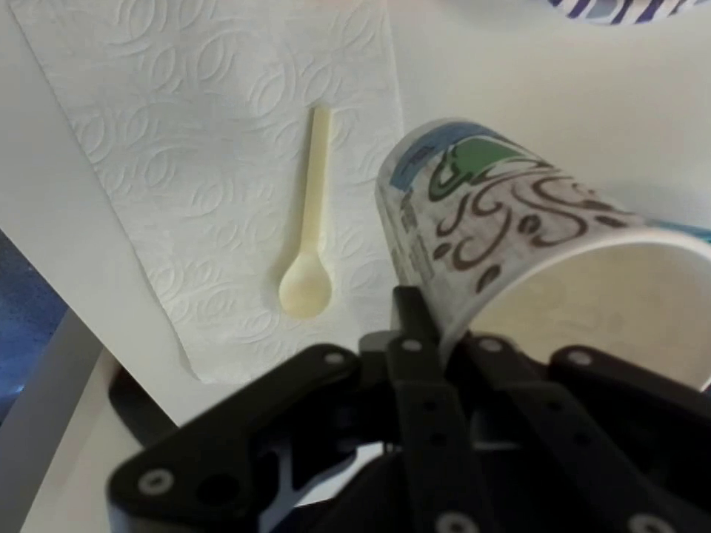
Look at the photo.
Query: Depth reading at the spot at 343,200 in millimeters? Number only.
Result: 331
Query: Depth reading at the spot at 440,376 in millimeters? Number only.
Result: 113
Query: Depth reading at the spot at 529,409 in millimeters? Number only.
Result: 98
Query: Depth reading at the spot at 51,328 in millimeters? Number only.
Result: 1329
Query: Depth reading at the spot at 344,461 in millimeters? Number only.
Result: 123
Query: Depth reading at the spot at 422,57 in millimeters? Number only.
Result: 287
